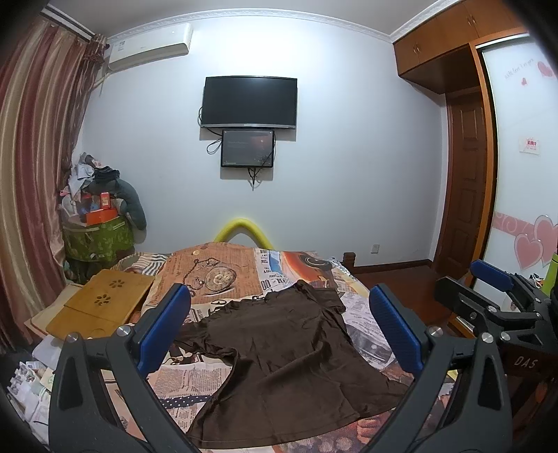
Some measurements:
**Question:** the depth at the surface at (258, 54)?
**Answer:** 137 centimeters

**Question:** the depth at the surface at (372, 89)?
**Answer:** 155 centimeters

**Question:** the depth at the surface at (424, 130)?
**Answer:** 171 centimeters

**Question:** the depth at the surface at (205, 187)?
**Answer:** 161 centimeters

**Question:** the depth at the surface at (181, 78)?
**Answer:** 134 centimeters

